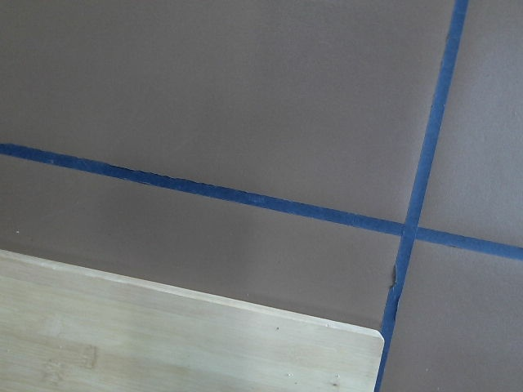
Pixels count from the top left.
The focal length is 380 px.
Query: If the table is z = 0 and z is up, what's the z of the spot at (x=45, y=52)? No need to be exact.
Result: Roughly 0 millimetres
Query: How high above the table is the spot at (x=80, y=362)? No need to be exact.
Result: Roughly 15 millimetres
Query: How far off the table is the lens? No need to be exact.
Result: Roughly 299 millimetres
